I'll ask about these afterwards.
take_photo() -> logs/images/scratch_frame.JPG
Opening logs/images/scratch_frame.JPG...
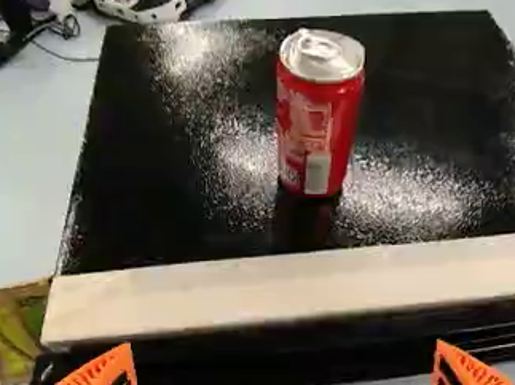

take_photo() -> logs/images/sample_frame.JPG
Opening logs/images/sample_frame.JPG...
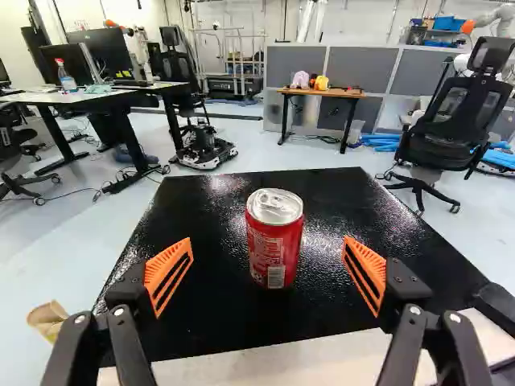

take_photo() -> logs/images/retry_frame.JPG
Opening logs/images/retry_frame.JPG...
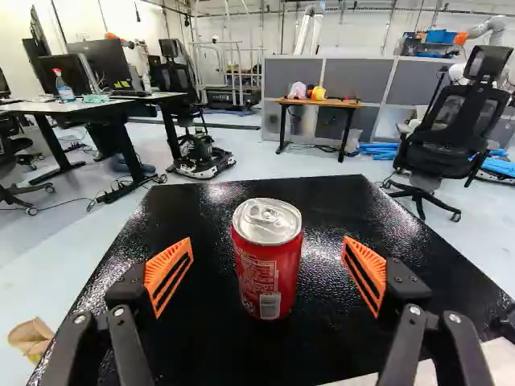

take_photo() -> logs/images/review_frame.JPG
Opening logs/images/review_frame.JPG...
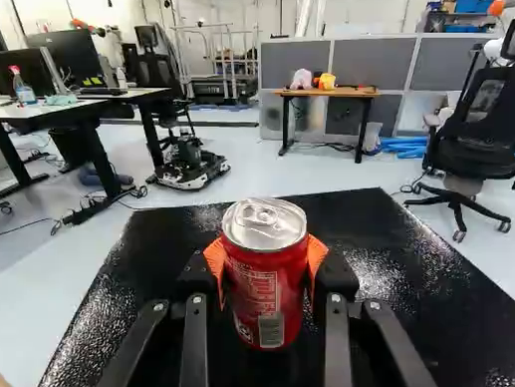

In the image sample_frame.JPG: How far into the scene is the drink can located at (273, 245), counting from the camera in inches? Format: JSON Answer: {"result_in": 6.9}
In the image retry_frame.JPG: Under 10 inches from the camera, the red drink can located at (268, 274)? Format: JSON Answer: {"result": true}
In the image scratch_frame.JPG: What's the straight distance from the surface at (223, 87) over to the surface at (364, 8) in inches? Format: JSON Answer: {"result_in": 84.5}
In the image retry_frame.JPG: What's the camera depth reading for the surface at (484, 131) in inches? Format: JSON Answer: {"result_in": 48.5}
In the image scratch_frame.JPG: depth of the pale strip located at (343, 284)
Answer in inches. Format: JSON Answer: {"result_in": 10.3}
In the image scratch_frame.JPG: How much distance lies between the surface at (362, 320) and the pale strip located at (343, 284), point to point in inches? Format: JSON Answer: {"result_in": 1.1}
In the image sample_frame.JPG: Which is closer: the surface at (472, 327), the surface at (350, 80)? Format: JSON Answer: {"result": "surface at (472, 327)"}
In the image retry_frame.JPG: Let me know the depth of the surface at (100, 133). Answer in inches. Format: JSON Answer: {"result_in": 99.8}
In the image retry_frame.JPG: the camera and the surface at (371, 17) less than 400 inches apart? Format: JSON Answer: {"result": true}
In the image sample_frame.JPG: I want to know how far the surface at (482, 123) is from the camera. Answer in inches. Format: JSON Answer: {"result_in": 48.9}
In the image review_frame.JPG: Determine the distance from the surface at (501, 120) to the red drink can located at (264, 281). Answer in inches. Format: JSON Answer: {"result_in": 69.8}
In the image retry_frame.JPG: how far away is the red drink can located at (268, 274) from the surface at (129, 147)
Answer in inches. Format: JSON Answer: {"result_in": 80.8}
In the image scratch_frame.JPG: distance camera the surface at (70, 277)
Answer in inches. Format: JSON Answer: {"result_in": 10.7}
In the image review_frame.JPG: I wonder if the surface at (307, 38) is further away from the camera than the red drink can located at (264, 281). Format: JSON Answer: {"result": true}
